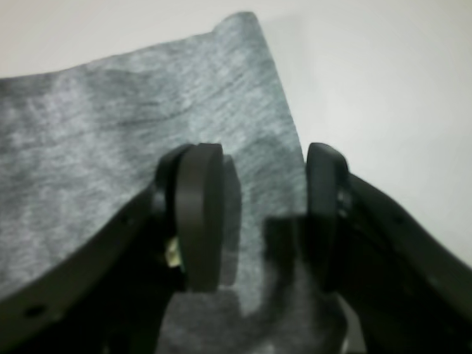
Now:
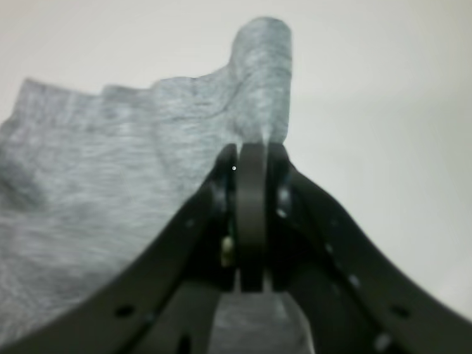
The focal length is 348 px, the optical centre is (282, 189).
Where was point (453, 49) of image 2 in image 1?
out of view
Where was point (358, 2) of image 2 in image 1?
out of view
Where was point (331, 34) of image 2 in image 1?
out of view
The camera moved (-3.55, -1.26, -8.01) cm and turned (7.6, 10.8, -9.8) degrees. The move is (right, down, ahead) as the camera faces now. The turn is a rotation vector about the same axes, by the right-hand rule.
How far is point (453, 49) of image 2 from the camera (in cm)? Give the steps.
Match in image 1: out of view, so can't triangulate
Depth ≈ 21.4 cm
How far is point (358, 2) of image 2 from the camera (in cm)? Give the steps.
Match in image 1: out of view, so can't triangulate
Depth ≈ 21.3 cm
